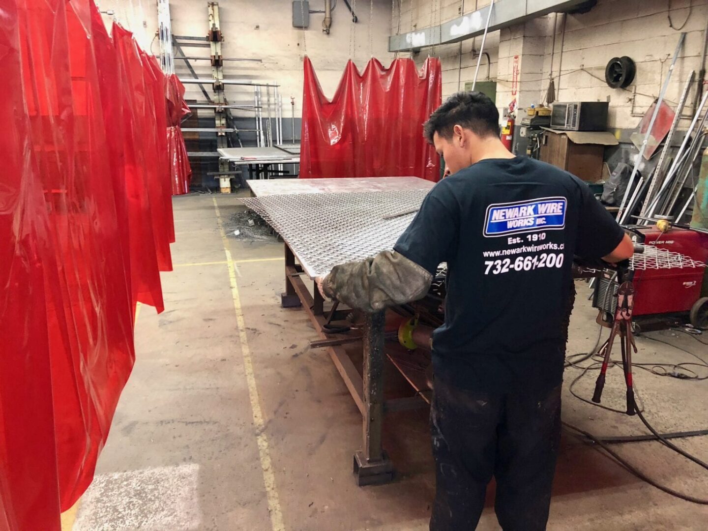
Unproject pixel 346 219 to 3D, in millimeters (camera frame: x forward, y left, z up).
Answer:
(2699, 40, 243)

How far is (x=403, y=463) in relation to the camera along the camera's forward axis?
2178 mm

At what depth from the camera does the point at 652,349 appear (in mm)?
3260

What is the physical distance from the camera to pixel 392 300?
1.39 meters

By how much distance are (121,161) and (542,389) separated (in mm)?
2170

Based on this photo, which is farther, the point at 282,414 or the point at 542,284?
the point at 282,414

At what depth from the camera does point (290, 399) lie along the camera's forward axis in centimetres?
266

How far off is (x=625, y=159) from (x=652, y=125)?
574mm

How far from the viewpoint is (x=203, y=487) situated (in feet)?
6.60

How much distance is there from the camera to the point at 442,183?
4.32ft

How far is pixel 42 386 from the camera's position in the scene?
1065 mm

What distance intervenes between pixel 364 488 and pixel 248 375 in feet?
3.64

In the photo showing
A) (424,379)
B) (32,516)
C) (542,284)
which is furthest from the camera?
(424,379)

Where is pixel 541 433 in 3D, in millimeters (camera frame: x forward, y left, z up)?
(1454, -532, -479)

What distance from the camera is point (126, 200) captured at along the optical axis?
2.65m

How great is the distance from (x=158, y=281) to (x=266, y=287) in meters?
1.20

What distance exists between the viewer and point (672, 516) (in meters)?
1.89

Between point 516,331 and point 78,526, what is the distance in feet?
5.47

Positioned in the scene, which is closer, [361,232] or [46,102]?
[46,102]

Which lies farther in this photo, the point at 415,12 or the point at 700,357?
the point at 415,12

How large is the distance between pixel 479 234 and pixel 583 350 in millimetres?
2320

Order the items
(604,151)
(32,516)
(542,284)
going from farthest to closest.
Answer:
(604,151) → (542,284) → (32,516)

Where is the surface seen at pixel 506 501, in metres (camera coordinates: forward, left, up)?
(1.52, -0.45, -0.70)
